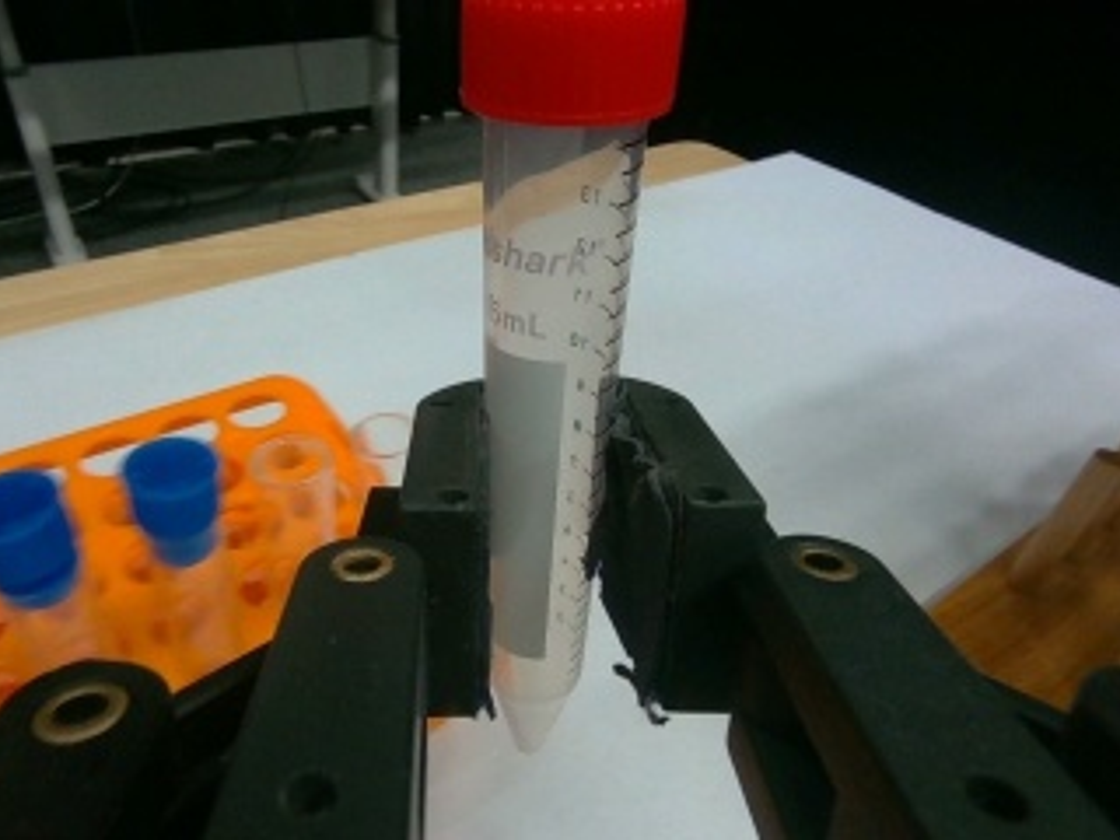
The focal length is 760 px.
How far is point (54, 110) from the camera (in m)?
1.47
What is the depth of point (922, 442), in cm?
33.6
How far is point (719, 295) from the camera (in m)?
0.43
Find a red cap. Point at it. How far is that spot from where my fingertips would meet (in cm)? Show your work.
Where the fingertips would meet: at (545, 465), depth ≈ 11.2 cm
Red cap: at (572, 61), depth ≈ 6.2 cm
Ahead = object depth − fingertip depth = 6.2 − 11.2 = -5.0 cm
Right of the fingertips ≈ -0.3 cm
Down from the fingertips ≈ -3.6 cm
Straight-line distance = √(ahead² + right² + down²) = √((-5.0)² + (-0.3)² + (-3.6)²) = 6.2 cm
